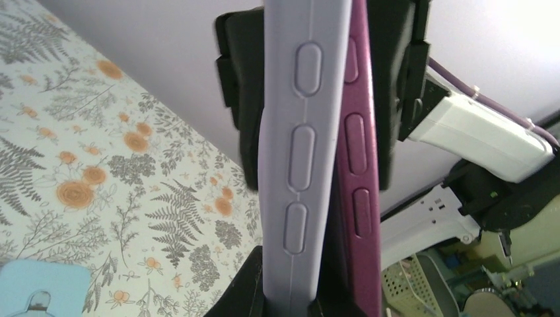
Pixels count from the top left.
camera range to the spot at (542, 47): 57.3 centimeters.
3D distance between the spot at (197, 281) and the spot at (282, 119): 43.4 centimeters.
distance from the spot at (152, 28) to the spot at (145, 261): 46.2 centimeters.
